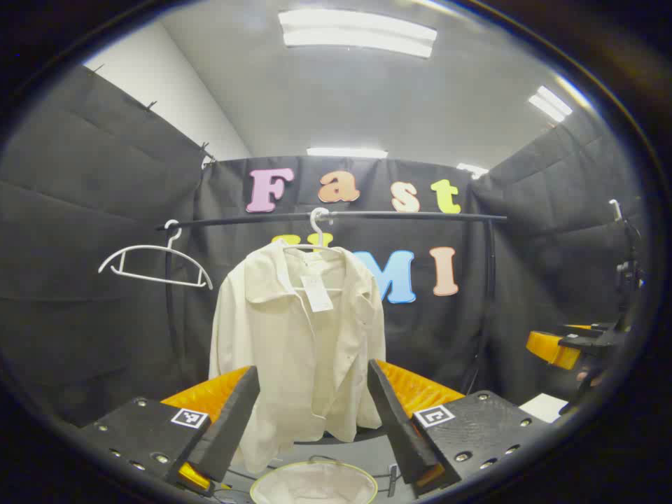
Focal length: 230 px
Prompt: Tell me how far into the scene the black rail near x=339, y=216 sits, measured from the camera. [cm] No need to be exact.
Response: 50 centimeters or so.

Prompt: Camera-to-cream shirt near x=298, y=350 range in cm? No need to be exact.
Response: Somewhere near 38 centimeters.

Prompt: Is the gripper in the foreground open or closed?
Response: It is open.

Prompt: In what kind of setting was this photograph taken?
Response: It was taken indoors, in an area enclosed by dark fabric beneath a lit ceiling.

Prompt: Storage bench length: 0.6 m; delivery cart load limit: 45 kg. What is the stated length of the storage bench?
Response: The stated length of the storage bench is 0.6 m.

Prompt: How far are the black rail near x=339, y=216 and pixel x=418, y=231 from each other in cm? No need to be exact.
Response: Around 87 centimeters, point to point.

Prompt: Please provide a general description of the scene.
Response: A cream garment hangs from a horizontal rail in a space enclosed by dark fabric, with an empty white hanger to its left. Colorful letters are attached to the dark backdrop, and ceiling lights shine above. Two gripper fingers with orange parts extend into view from below.

